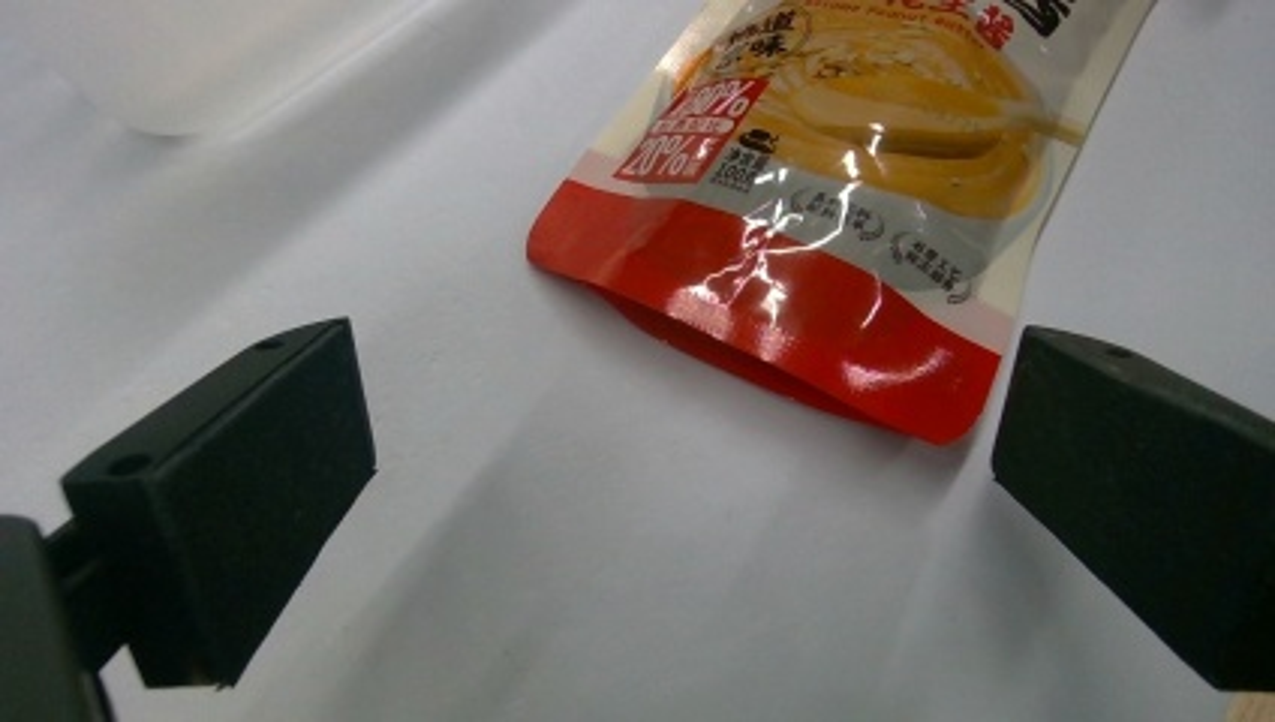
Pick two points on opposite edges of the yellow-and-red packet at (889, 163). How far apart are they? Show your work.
Real size ≈ 9.0 cm
Edges: (659, 66), (1041, 228)
Apparent size = √((1041 − 659)² + (228 − 66)²) = 415 px
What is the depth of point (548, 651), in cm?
10.4
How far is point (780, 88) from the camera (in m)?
0.128
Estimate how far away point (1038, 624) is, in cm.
10.0
